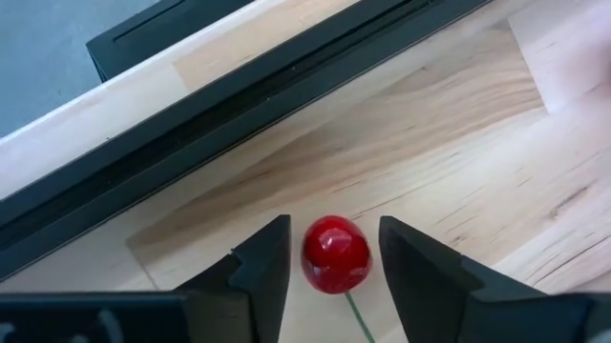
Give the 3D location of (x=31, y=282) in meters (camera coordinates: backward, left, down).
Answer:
(-0.114, 0.103, 0.040)

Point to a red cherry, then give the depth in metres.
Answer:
(336, 254), 0.104 metres

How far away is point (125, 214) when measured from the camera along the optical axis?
11.7 cm

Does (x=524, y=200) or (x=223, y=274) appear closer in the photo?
(x=223, y=274)

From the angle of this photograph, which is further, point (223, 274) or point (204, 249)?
point (204, 249)

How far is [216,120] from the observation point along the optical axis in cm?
10.4

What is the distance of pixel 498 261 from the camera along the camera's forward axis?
13.7cm

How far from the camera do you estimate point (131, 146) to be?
9.8cm

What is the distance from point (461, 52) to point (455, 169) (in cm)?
4.9

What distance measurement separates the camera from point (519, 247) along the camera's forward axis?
0.14 metres

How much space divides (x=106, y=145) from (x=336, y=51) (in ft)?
0.27

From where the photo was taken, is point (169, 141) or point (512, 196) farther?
point (512, 196)

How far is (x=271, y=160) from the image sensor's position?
12.2 centimetres

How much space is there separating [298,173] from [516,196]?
0.10 metres

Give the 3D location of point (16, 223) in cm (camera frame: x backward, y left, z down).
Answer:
(-10.0, 9.5, 1.6)

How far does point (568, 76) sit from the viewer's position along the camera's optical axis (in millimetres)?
135

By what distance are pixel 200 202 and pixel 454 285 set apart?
0.09 meters

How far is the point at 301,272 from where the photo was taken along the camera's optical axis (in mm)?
127
